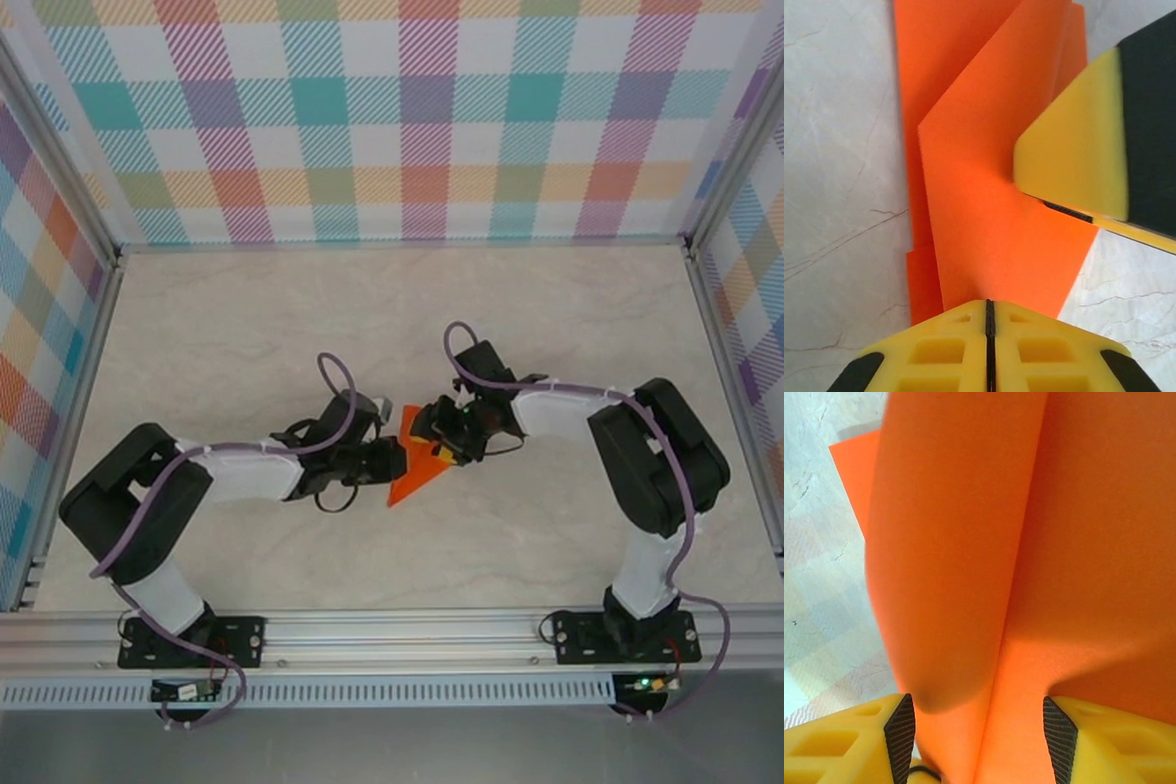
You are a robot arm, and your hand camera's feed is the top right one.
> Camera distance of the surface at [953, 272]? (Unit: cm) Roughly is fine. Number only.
10
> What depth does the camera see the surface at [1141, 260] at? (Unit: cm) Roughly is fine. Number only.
17
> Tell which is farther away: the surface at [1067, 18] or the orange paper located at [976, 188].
surface at [1067, 18]
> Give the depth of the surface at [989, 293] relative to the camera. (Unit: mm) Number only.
106
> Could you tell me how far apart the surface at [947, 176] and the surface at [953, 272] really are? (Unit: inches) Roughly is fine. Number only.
1
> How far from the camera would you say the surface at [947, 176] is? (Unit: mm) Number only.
98
